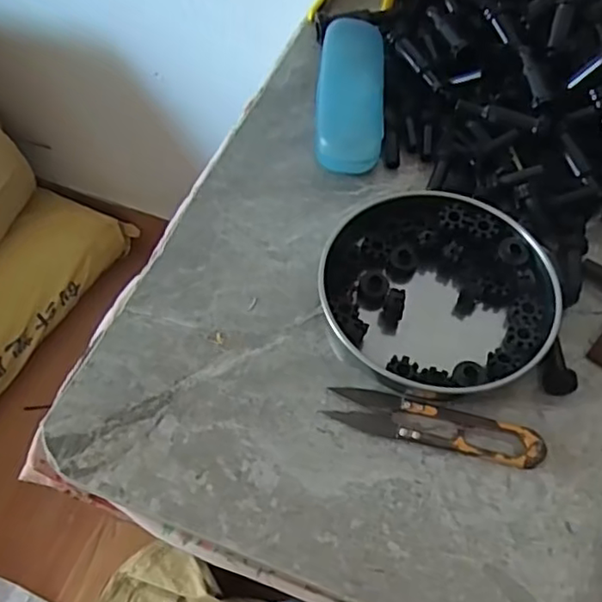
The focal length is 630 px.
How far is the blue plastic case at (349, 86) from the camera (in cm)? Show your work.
Edge pixels: (350, 17), (349, 174)
Real size: about 12.0 cm
Size in pixels = sqrt((350 - 349)^2 + (174 - 17)^2) = 157 px
Distance = focal length * real size / size in pixels = 630 * 12.0 / 157 = 48.2 cm
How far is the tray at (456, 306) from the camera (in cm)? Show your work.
Edge pixels: (318, 293), (561, 293)
Real size: about 15.0 cm
Size in pixels = 561 - 318 = 243 px
Distance = focal length * real size / size in pixels = 630 * 15.0 / 243 = 38.9 cm
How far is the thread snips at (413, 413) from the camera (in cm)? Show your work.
Edge pixels: (324, 410), (542, 461)
Real size: about 12.4 cm
Size in pixels = sqrt((542 - 324)^2 + (461 - 410)^2) = 224 px
Distance = focal length * real size / size in pixels = 630 * 12.4 / 224 = 34.9 cm
